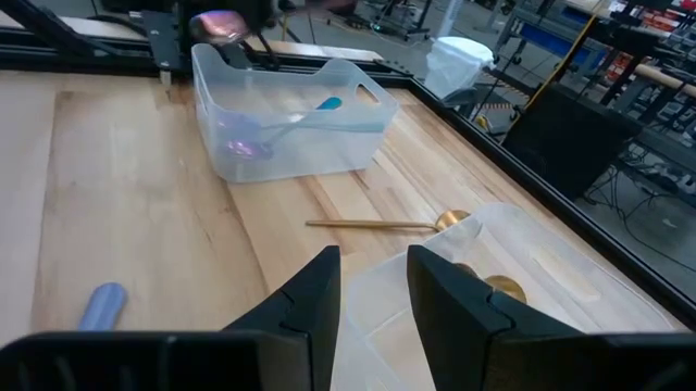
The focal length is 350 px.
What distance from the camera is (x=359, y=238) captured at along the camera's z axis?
1.079ft

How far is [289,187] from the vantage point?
360mm

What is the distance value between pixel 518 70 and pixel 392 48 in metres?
1.615

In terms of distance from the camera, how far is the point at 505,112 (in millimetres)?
3259

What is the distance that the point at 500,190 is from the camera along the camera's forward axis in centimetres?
46.9

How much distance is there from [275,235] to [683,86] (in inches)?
98.44

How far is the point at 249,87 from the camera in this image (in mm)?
474

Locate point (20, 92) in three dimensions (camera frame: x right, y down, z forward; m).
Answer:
(-0.333, -0.107, 0.358)

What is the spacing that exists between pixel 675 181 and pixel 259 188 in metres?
2.983

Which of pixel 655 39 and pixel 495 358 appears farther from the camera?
pixel 655 39

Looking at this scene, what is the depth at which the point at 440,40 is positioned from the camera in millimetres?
2196

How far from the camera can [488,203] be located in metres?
0.438

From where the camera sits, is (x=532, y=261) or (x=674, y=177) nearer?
(x=532, y=261)

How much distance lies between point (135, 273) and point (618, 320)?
425 millimetres

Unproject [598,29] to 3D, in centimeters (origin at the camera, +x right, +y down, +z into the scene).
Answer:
(174.6, -115.9, 241.4)

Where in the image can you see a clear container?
(288, 121)

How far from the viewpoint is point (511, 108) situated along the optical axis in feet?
10.951

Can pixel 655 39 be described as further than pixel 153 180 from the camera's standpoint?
Yes
